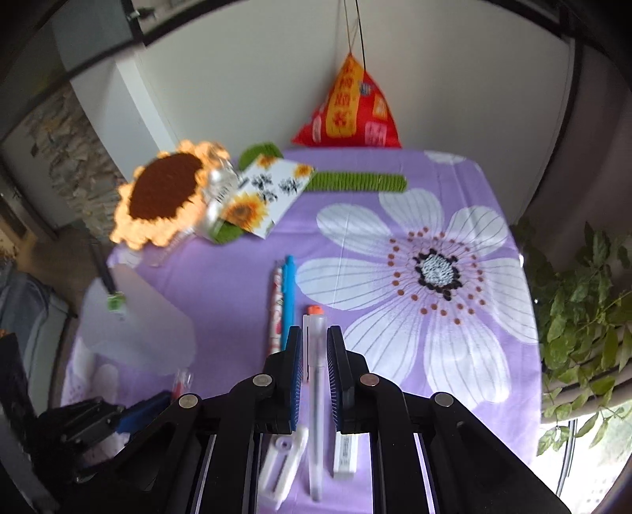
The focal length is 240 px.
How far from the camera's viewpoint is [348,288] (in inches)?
8.60

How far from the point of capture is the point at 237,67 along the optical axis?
14.91 inches

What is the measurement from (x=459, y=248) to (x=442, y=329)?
0.091m

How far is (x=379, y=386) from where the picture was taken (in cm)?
7.6

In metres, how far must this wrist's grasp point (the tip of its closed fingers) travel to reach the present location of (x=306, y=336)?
0.008

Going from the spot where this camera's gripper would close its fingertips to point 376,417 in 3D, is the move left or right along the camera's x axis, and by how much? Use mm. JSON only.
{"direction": "right", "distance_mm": 19}

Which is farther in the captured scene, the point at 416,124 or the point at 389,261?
the point at 416,124

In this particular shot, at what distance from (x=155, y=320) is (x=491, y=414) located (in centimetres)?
28.0

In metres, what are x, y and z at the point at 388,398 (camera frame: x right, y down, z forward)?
(0.025, 0.042, 0.070)

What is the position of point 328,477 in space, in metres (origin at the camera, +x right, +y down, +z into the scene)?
(0.011, 0.154, 0.133)

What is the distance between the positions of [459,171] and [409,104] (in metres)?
0.256

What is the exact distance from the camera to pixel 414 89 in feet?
1.244

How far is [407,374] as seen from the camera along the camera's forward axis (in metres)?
0.169

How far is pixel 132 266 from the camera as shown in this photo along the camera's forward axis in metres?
0.286

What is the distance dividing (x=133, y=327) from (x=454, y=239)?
298 millimetres

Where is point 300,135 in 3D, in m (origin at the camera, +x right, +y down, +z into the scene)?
(-0.026, -0.262, 0.423)

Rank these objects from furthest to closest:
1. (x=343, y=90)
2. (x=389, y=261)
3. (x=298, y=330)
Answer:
(x=343, y=90)
(x=389, y=261)
(x=298, y=330)

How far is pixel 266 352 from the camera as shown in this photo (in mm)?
197

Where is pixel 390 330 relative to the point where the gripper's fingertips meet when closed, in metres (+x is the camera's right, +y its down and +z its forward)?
(0.063, 0.013, 0.062)

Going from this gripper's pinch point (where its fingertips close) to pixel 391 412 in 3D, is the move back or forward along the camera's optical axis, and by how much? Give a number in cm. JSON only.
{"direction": "back", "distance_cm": 6.6}

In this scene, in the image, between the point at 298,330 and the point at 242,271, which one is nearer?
the point at 298,330

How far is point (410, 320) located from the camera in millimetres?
192

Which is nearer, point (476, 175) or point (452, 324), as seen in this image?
point (452, 324)

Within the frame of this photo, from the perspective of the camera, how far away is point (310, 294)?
0.725ft

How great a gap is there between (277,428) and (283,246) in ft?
0.665

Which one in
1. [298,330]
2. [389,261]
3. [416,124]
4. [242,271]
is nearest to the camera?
[298,330]

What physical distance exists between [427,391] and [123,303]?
22.8cm
